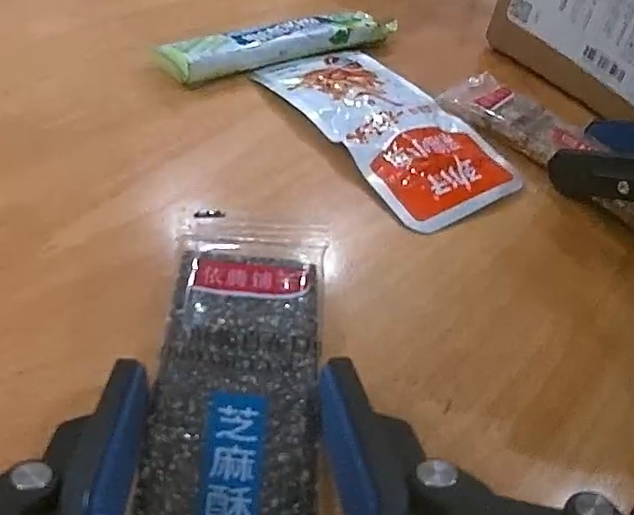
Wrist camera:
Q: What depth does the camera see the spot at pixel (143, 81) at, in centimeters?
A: 22.8 cm
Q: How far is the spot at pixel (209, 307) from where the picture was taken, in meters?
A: 0.138 m
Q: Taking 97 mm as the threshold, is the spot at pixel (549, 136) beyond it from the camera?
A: yes
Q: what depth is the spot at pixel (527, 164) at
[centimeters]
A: 23.7 cm
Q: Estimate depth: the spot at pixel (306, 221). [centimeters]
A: 18.4 cm
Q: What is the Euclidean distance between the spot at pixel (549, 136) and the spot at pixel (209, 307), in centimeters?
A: 18.6 cm
